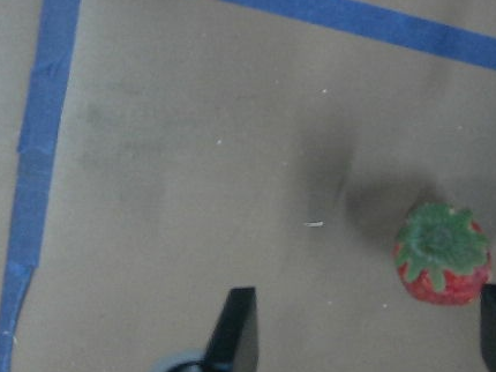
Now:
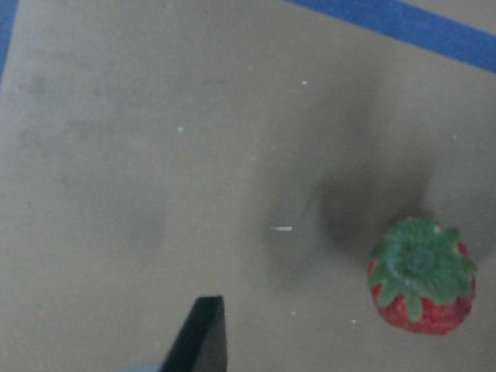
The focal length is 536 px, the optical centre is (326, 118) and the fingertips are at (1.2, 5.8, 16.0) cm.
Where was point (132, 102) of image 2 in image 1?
[176, 121]
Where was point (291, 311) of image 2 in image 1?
[327, 300]
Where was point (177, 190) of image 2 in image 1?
[219, 197]
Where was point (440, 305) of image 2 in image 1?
[460, 276]
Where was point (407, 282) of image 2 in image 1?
[430, 258]
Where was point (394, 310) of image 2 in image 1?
[420, 284]
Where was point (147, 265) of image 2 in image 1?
[196, 268]
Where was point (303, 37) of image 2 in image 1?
[321, 51]
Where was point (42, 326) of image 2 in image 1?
[105, 333]
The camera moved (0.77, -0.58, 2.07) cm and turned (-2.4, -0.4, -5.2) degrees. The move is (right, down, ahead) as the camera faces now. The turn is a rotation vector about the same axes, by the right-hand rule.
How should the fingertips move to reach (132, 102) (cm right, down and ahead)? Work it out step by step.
Match in image 1: (176, 121)
Lens distortion: small
Corrected for the turn = (176, 121) rotated by (2.4, 0.4, 5.2) degrees = (181, 85)
Disparity in x = 181 - 132 = 49 px
Pixels from centre = 181 - 326 = -145 px
Depth = (focal length * move right - pixels from centre * move ahead) / disparity = (536 * 0.77 - (-145) * 2.07) / 49 = (412.72 - (-300.15)) / 49 = 712.87 / 49 = 14.5 cm
Right of the camera = (x - centre x) * depth / focal length = (132 - 326) * 14.5 / 536 = -5.2 cm
Down from the camera = (y - centre y) * depth / focal length = (102 - 118) * 14.5 / 536 = -0.4 cm
Offset = (right, down, depth) - fingertips = (-5.2, -0.4, 14.5) - (1.2, 5.8, 16.0) = (-6.4, -6.2, -1.5) cm
Between the fingers? no
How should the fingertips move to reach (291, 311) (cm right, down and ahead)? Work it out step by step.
Match in image 1: (327, 300)
Lens distortion: small
Corrected for the turn = (327, 300) rotated by (2.4, 0.4, 5.2) degrees = (315, 275)
Disparity in y = 275 - 311 = -36 px
Pixels from centre = 275 - 118 = 157 px
Depth = (focal length * move down - pixels from centre * move ahead) / disparity = (536 * (-0.58) - 157 * 2.07) / (-36) = (-310.88 - 324.99) / (-36) = -635.87 / (-36) = 17.7 cm
Right of the camera = (x - centre x) * depth / focal length = (291 - 326) * 17.7 / 536 = -1.2 cm
Down from the camera = (y - centre y) * depth / focal length = (311 - 118) * 17.7 / 536 = 6.4 cm
Offset = (right, down, depth) - fingertips = (-1.2, 6.4, 17.7) - (1.2, 5.8, 16.0) = (-2.4, 0.6, 1.7) cm
Between the fingers? no
